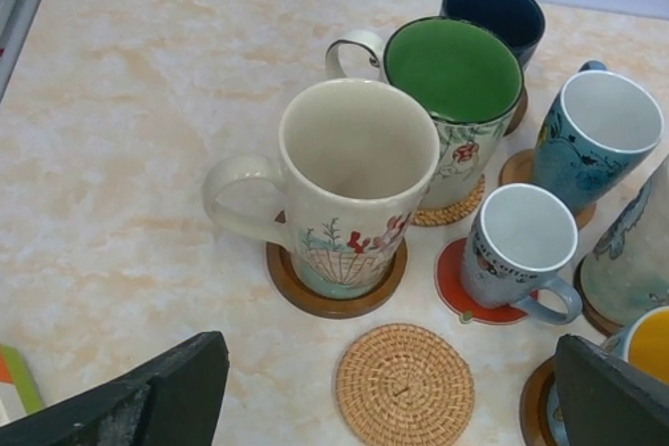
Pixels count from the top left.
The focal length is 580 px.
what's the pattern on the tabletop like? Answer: mottled beige, like marble
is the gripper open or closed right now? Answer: open
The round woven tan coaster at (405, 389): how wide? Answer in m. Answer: 0.101 m
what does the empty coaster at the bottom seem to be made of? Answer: it looks like woven rattan or wicker.
